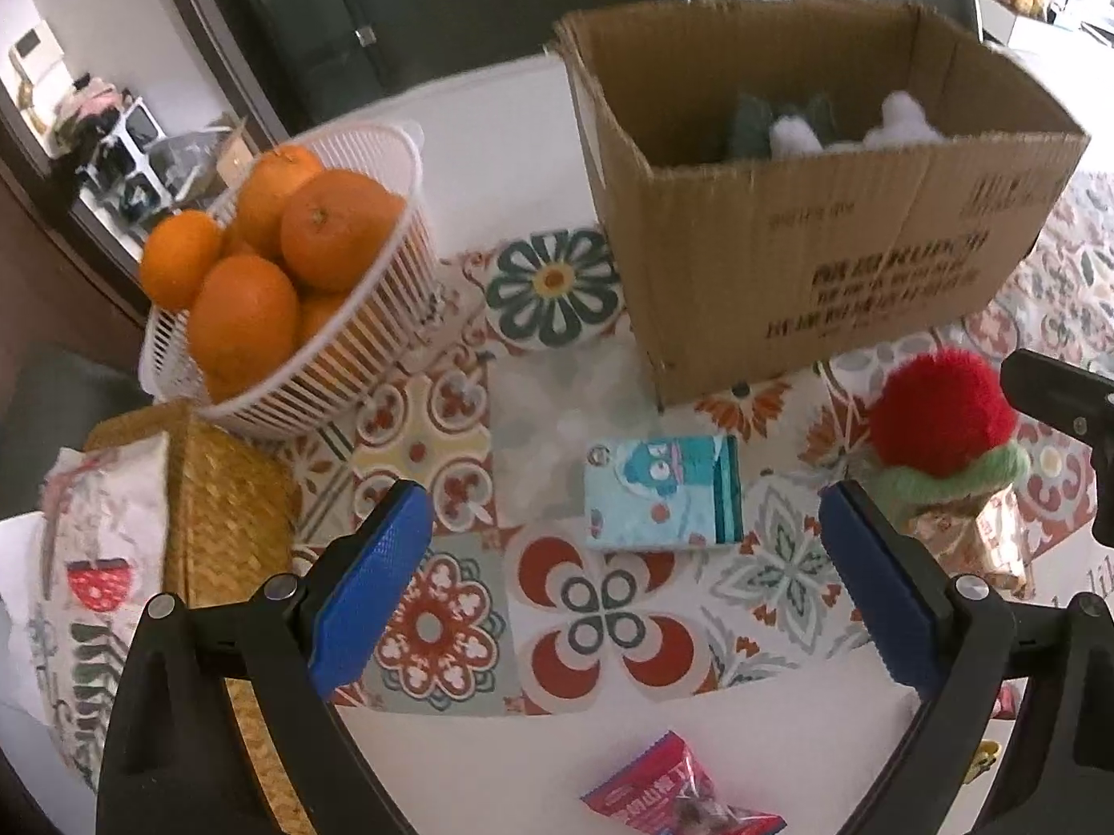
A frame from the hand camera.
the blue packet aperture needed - 70mm
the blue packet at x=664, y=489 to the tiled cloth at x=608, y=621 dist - 72mm
